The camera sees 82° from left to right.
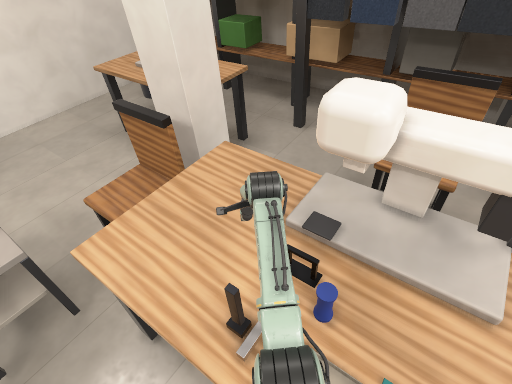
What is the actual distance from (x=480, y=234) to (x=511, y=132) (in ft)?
1.399

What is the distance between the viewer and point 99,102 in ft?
13.313

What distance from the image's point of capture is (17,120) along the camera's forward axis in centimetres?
354.6

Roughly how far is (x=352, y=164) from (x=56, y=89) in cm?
417.3

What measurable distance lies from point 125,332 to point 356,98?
5.552ft

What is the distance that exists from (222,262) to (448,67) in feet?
8.415

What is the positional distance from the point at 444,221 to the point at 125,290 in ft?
3.876

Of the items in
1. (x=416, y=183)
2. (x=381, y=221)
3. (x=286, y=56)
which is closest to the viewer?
(x=416, y=183)

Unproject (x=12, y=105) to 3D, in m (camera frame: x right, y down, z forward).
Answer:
(-2.869, -1.019, 3.456)

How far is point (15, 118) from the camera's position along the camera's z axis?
352.4cm

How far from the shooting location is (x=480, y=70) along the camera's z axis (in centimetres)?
283.3

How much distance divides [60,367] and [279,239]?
5.557ft

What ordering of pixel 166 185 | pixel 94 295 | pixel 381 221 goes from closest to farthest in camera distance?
pixel 381 221, pixel 166 185, pixel 94 295

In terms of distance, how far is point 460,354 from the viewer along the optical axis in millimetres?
803

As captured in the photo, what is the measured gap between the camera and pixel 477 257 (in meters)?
0.973

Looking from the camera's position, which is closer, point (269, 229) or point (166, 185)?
point (269, 229)

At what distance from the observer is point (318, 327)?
2.890 ft

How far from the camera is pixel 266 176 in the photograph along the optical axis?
0.581 m

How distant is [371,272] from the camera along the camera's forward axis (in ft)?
3.304

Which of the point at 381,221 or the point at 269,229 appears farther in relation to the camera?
the point at 381,221

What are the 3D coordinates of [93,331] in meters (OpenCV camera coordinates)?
(-0.926, 0.795, 1.671)

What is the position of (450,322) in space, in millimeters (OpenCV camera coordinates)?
(575, 386, 868)

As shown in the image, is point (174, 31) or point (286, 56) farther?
point (286, 56)
